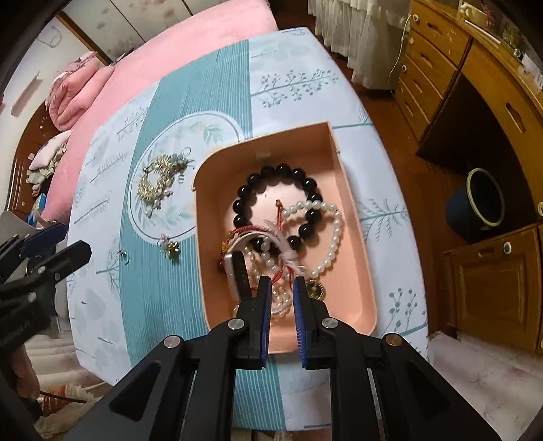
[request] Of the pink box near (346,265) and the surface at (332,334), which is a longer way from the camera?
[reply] the pink box near (346,265)
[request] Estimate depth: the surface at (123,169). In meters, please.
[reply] about 0.286 m
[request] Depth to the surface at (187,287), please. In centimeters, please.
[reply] about 20.9 cm
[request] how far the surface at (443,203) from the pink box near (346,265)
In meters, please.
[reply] about 0.943 m
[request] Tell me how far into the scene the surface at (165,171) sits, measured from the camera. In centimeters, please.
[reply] about 24.2 cm
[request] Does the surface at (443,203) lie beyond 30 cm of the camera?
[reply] yep
